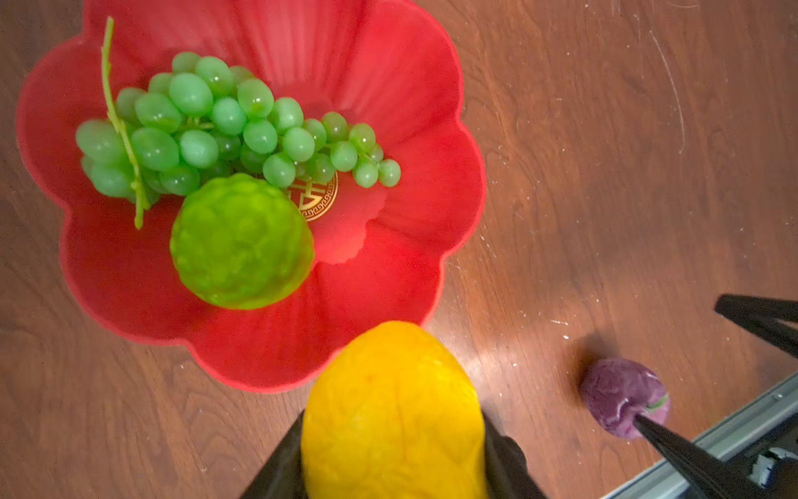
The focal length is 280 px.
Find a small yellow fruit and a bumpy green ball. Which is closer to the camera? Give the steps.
Small yellow fruit: pixel (395, 425), depth ~ 6.4 cm
Bumpy green ball: pixel (242, 238), depth ~ 14.5 cm
Compare the depths: 6.4 < 14.5
Answer: small yellow fruit
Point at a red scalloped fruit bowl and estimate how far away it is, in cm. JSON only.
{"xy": [361, 58], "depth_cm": 20.6}
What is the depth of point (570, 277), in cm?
26.6
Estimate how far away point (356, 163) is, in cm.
20.0
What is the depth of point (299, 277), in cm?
17.6
